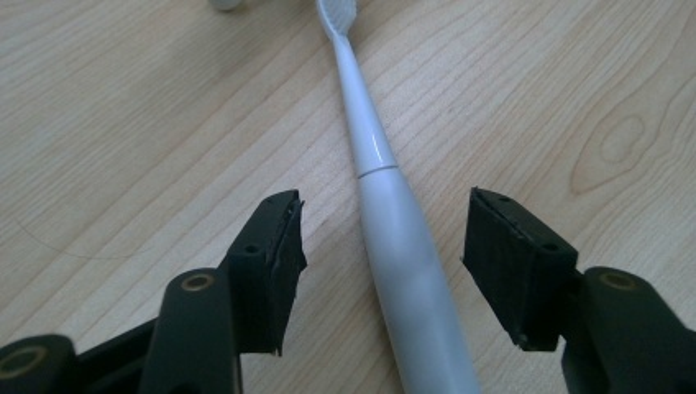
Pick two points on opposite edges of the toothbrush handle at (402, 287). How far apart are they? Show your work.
True size ≈ 2.3 cm
Edge pixels: (379, 295), (443, 276)
Size in the image = √((443 - 379)² + (295 - 276)²) = 67 px
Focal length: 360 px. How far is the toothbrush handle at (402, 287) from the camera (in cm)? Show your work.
Distance = focal length · true size / size in the image = 360 · 2.3 / 67 = 12.4 cm
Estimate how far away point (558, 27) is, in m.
0.15
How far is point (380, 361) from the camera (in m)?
0.14
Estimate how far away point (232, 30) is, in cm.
15.5
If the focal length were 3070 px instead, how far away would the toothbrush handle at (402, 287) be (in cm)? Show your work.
Distance = focal length · true size / size in the image = 3070 · 2.3 / 67 = 105.4 cm
